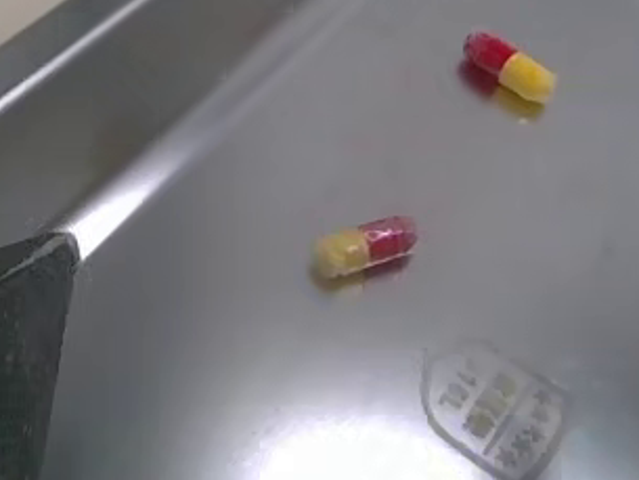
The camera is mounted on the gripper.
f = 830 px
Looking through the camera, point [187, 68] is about 0.156 m away.
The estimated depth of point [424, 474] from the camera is 0.126 m.
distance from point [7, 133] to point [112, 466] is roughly 0.054 m
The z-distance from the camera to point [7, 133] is 0.130 m.
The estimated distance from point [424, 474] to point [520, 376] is 0.023 m.
